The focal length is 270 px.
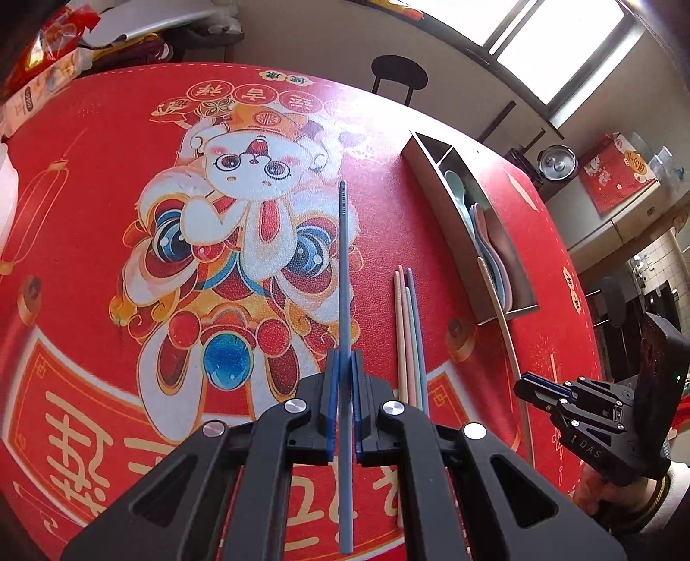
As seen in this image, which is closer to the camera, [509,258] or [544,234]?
[509,258]

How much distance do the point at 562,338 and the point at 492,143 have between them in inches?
56.26

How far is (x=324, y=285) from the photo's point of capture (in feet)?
0.702

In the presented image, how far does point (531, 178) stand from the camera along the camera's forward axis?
1.036 meters

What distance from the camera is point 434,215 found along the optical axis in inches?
12.22

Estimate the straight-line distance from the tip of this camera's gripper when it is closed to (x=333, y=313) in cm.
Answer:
7.8

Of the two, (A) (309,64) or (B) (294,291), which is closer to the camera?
(B) (294,291)

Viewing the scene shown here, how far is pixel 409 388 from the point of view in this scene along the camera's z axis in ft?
0.642

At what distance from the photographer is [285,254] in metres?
0.213

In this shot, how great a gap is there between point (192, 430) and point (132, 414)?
0.151 feet

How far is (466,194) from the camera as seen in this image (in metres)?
0.345

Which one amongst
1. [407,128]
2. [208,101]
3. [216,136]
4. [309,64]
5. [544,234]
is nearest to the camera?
[216,136]

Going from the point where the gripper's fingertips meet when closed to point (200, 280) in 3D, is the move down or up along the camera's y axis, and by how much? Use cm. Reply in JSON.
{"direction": "up", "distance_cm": 4.0}

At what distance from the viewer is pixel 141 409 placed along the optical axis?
12.4cm

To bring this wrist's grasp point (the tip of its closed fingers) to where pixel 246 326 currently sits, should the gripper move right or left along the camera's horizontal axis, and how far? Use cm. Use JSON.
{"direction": "left", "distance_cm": 6.8}

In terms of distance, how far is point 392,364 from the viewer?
206 mm

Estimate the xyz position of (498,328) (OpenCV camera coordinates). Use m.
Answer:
(0.182, 0.048, 0.271)

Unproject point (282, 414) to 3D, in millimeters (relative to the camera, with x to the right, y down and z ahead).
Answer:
(-19, 40, 76)

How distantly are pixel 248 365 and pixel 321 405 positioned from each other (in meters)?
0.103

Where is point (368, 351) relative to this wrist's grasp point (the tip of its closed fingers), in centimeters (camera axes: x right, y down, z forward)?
(2.0, 1.5, 7.3)

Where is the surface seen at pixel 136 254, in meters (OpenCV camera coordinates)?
(-0.164, -0.026, 0.163)

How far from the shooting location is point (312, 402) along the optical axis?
8.5 cm

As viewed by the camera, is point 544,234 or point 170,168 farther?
point 544,234

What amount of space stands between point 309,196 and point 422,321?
161mm

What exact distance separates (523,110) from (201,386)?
1760 millimetres

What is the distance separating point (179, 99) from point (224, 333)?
1.137ft

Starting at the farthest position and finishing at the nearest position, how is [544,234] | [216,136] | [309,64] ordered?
[309,64], [544,234], [216,136]
